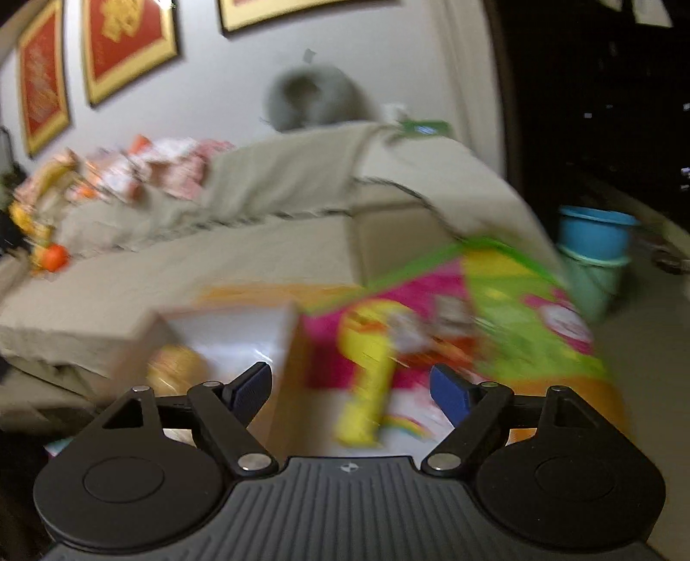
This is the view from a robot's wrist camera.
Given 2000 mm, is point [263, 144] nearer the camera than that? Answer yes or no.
yes

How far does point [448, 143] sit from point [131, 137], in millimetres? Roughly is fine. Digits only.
1450

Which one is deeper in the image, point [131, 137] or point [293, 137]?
point [131, 137]

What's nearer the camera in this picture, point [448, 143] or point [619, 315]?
point [448, 143]

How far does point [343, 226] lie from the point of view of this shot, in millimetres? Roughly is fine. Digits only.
875

